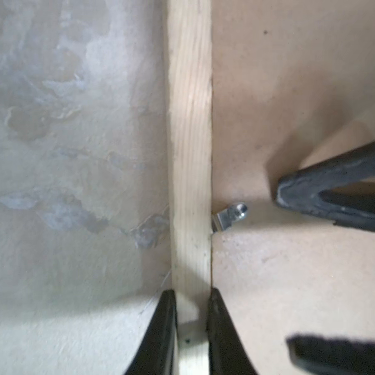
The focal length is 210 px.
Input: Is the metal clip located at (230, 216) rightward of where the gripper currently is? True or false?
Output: true
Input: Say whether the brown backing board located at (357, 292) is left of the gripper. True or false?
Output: false
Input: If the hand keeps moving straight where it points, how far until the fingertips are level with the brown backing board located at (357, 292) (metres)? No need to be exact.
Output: 0.02 metres
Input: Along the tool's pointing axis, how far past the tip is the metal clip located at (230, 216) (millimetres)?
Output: 18 millimetres
